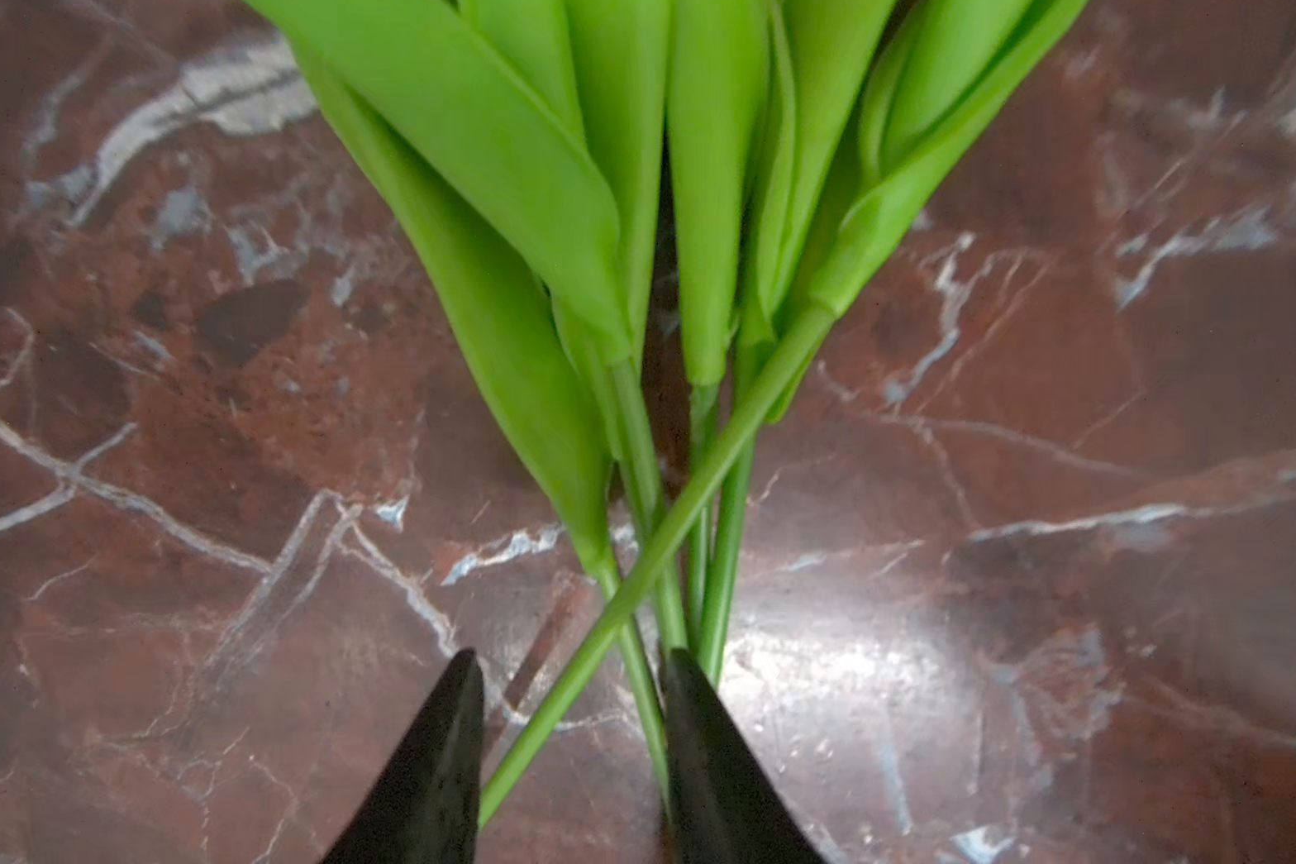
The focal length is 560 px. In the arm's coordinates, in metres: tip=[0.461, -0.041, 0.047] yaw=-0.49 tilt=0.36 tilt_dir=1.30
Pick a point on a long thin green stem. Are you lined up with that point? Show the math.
Long thin green stem: pixel (787, 362)
Spot straight below the gripper: (579, 586)
Gap right in the image ≈ 0.038 m
Gap up in the image ≈ 0.051 m
Image right, in the arm's axes = (cos(yaw), sin(yaw)) = (cos(-0.49), sin(-0.49)) = (0.882, -0.471)
Image up, in the arm's axes = (-sin(yaw), cos(yaw)) = (0.471, 0.882)
Move = gap right × image right + gap up × image up = 0.038 × (0.882, -0.471) + 0.051 × (0.471, 0.882) = (0.058, 0.027) m
Target = tip + move = (0.461, -0.041) + (0.058, 0.027) = (0.519, -0.014) m
Length of the move = √(0.058² + 0.027²) = 0.064 m
Lined up (within 0.02 m)? 0.064 ≥ 0.02, so no
